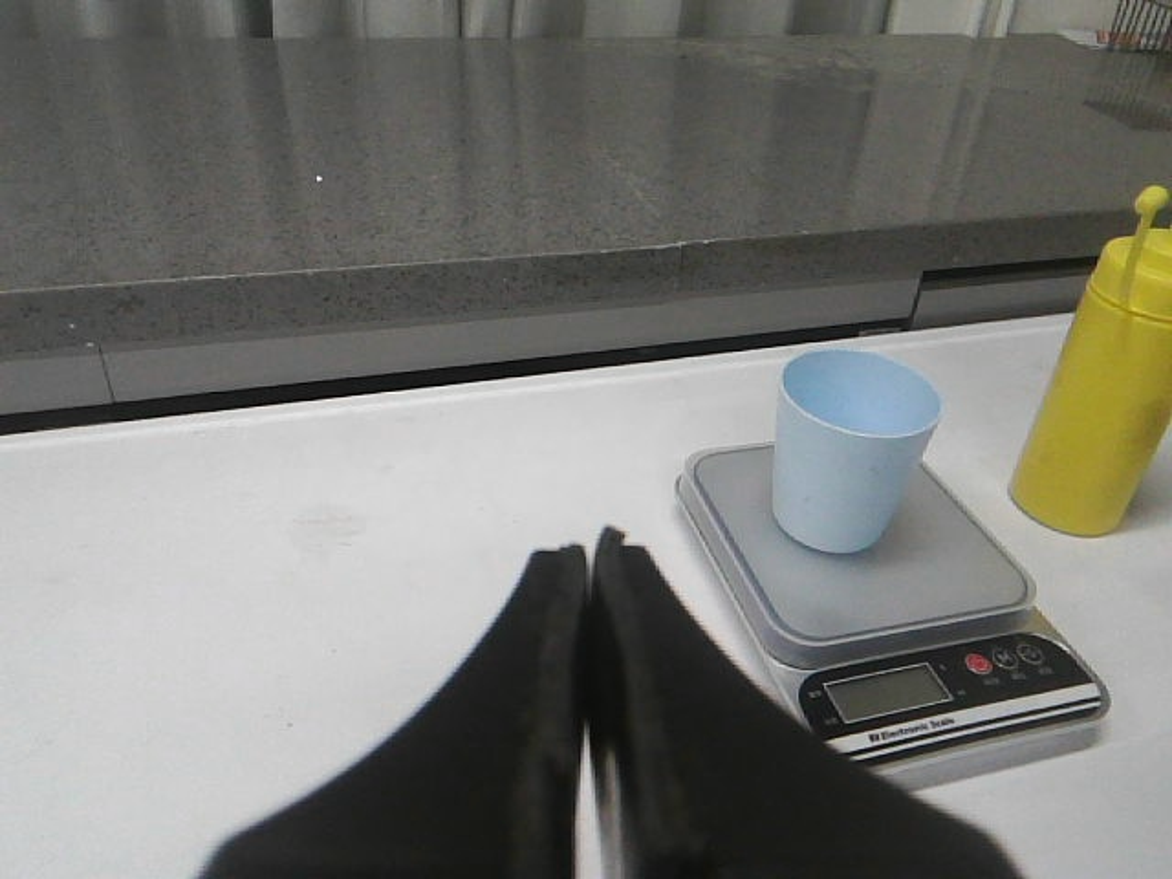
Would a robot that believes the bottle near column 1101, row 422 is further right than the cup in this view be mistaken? no
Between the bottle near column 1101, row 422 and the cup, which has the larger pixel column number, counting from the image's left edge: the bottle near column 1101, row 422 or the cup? the bottle
